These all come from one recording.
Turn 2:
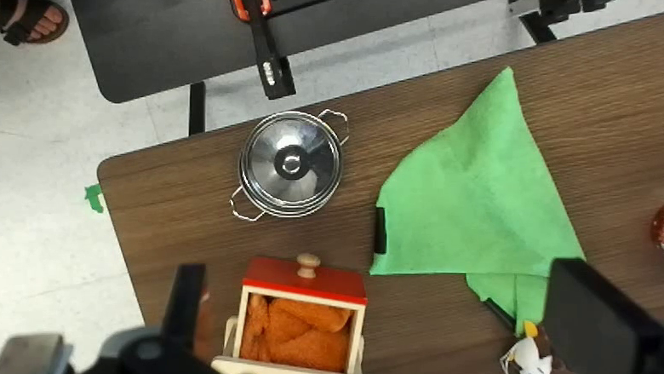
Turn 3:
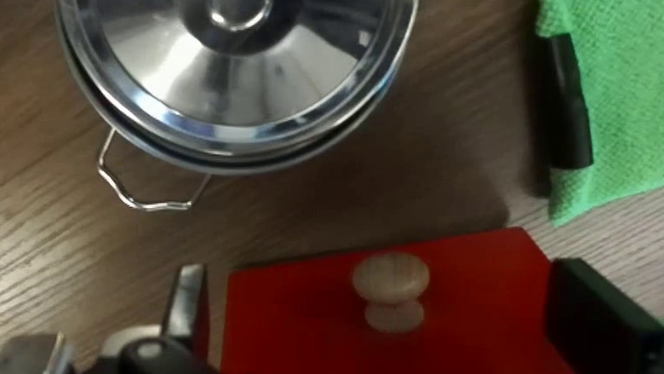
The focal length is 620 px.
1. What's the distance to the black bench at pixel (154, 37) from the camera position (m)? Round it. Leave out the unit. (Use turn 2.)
0.60
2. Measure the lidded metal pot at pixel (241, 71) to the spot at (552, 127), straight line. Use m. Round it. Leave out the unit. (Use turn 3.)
0.11
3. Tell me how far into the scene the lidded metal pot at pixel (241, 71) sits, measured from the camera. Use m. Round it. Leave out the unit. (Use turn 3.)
0.19
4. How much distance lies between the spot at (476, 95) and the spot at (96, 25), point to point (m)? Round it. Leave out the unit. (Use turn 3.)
0.13
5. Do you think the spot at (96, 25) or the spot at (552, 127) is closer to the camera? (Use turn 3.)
spot at (96, 25)
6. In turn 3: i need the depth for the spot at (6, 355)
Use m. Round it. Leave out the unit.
0.10
